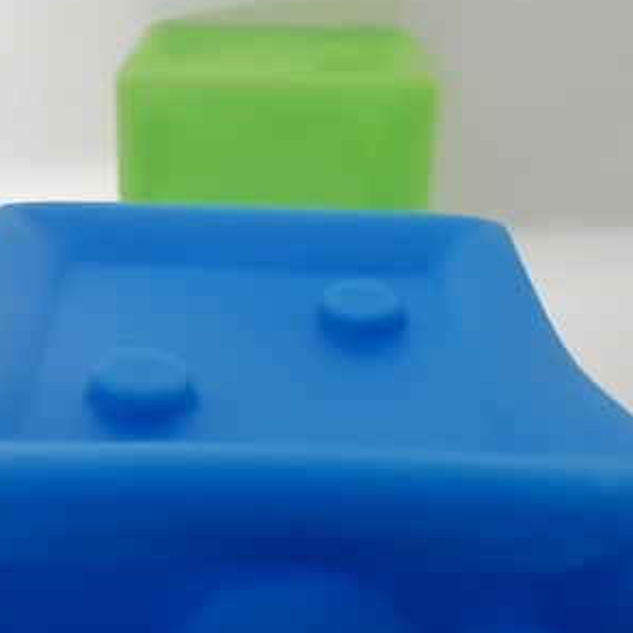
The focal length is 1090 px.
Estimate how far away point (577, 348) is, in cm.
25.2
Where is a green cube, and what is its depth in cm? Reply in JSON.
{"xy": [238, 115], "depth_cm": 18.3}
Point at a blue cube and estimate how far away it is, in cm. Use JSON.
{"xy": [122, 504], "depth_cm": 7.1}
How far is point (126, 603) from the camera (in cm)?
7.5
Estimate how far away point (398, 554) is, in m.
0.073
